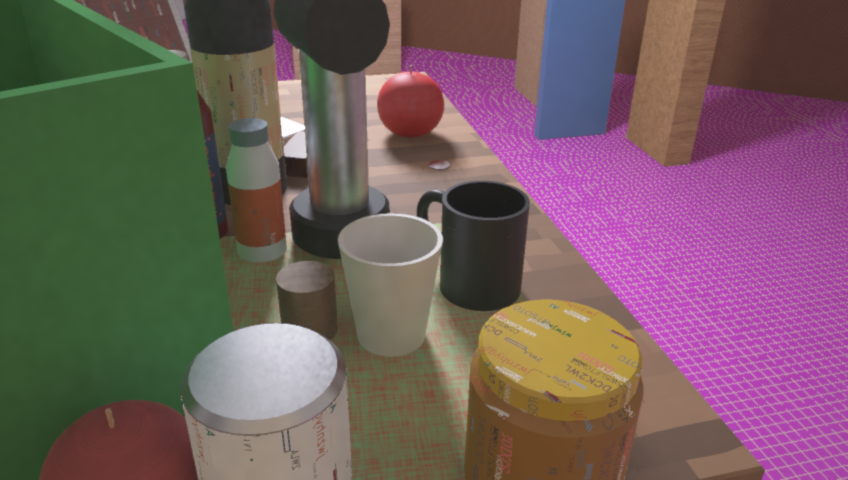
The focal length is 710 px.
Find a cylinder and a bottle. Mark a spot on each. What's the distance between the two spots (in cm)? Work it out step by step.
Cylinder: at (308, 297), depth: about 48.7 cm
Bottle: at (255, 192), depth: about 57.3 cm
Difference in the image plane: about 9.6 cm
Depth difference = 57.3 - 48.7 = 8.6 cm
Distance = sqrt(difference in the image plane^2 + depth difference^2) = sqrt(9.6^2 + 8.6^2) = 12.9 cm
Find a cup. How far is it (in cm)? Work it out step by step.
Pixel: (390, 288)
Opposite edges: (385, 214), (412, 350)
Apparent size = sqrt((412 - 385)^2 + (350 - 214)^2) = 139 px
Physical size: about 9.8 cm
Distance from the camera = focal length * physical size / apparent size = 710 * 9.8 / 139 = 50.1 cm
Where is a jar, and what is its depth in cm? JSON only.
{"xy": [552, 395], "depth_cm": 32.7}
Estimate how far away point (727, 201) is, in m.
2.22
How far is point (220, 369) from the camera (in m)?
0.32
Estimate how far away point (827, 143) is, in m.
2.64
